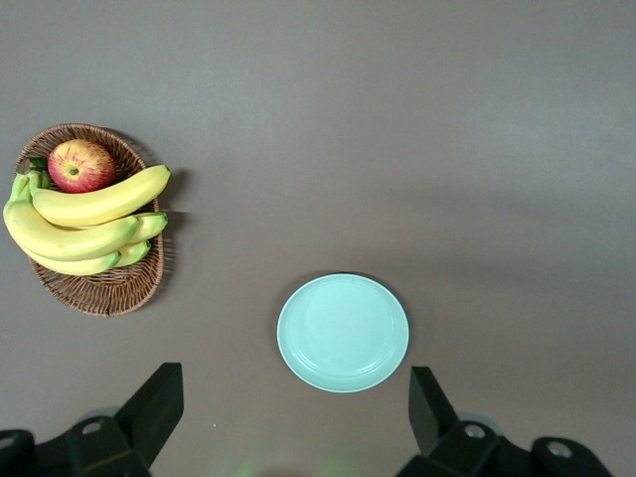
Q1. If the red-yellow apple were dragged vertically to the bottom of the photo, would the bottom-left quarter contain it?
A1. Yes

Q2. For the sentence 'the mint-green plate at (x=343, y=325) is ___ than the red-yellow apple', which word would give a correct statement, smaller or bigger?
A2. Bigger

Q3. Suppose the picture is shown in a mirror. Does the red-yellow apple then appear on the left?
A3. No

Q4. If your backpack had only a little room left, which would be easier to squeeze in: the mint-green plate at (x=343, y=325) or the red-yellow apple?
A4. The red-yellow apple

